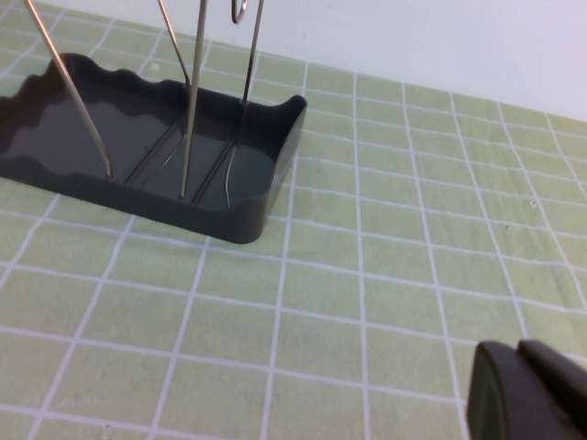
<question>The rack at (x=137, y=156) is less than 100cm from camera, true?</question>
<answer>Yes</answer>
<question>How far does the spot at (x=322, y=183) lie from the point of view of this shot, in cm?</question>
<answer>41.1</answer>
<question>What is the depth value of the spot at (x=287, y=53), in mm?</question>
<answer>564</answer>
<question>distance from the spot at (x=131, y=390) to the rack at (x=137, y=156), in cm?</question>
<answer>19.1</answer>
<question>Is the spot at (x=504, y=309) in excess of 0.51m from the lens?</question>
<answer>No</answer>
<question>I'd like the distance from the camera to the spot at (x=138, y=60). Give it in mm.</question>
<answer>508</answer>
